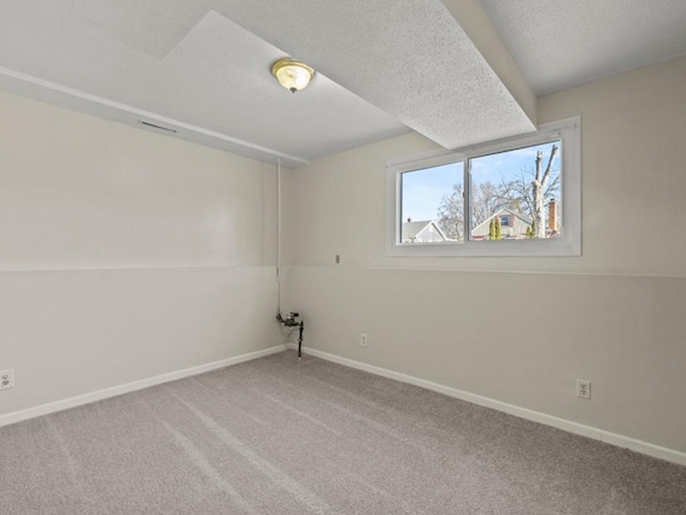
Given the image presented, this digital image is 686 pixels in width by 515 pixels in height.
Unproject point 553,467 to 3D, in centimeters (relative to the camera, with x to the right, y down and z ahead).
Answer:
(124, 123, 201)

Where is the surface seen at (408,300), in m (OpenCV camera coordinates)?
(0.63, 0.43, 3.32)

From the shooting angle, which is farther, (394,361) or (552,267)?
(394,361)

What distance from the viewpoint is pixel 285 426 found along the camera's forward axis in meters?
2.42

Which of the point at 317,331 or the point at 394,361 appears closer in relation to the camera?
the point at 394,361

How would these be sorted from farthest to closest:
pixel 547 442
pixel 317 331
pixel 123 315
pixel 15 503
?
pixel 317 331
pixel 123 315
pixel 547 442
pixel 15 503

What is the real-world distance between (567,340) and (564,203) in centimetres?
101

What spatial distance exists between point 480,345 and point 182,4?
303 cm

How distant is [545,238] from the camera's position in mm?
2663

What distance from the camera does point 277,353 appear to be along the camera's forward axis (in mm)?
4274

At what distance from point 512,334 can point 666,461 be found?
3.49ft

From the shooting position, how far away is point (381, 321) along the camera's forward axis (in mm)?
3534

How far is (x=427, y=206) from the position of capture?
3434 millimetres

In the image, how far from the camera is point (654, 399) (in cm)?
215

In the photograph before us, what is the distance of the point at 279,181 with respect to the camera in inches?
176

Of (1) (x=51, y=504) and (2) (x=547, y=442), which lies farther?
(2) (x=547, y=442)

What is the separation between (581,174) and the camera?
2478mm

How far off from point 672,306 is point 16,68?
445cm

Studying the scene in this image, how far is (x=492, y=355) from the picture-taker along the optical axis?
2802 millimetres

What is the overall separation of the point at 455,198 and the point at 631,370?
1831 millimetres

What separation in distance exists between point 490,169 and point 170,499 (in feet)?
10.7

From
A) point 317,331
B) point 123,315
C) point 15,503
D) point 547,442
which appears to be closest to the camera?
point 15,503

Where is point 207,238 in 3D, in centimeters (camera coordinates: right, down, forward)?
(-153, -22, 375)
